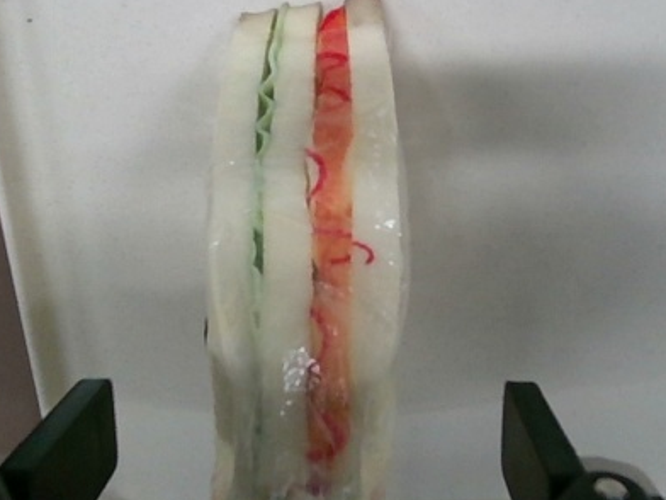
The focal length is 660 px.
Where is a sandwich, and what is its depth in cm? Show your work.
Location: (310, 274)
Endpoints: (208, 284), (405, 284)
Size in pixels = 405 − 208 = 197 px
Actual size ≈ 4.7 cm
Distance = focal length × actual size ÷ size in pixels = 660 × 4.7 ÷ 197 = 15.7 cm
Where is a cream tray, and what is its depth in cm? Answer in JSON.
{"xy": [629, 68], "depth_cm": 21.7}
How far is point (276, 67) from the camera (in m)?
0.195
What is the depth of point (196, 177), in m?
0.230
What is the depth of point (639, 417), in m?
0.255
